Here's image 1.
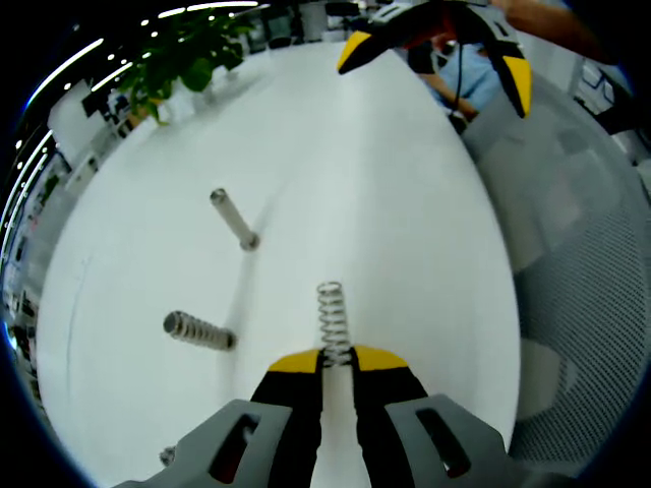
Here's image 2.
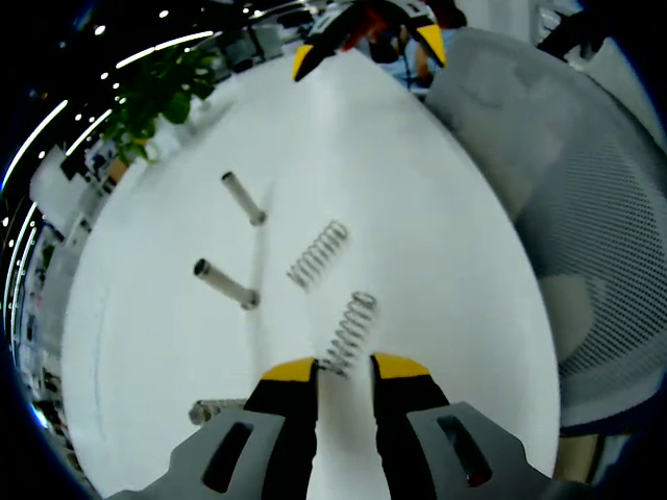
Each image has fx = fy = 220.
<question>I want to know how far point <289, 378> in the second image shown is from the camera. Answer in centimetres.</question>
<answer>8.1cm</answer>
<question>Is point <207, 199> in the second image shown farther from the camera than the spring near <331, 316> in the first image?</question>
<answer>yes</answer>
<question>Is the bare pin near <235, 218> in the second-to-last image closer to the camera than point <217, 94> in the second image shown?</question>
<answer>yes</answer>
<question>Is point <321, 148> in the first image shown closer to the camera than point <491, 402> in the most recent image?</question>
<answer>no</answer>
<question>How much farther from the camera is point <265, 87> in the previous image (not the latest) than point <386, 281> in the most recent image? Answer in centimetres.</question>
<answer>25.0cm</answer>
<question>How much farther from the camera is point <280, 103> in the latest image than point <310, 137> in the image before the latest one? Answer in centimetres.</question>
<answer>12.6cm</answer>
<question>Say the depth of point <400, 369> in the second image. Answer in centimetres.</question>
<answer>8.7cm</answer>
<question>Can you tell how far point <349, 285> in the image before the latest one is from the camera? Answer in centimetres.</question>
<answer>14.1cm</answer>
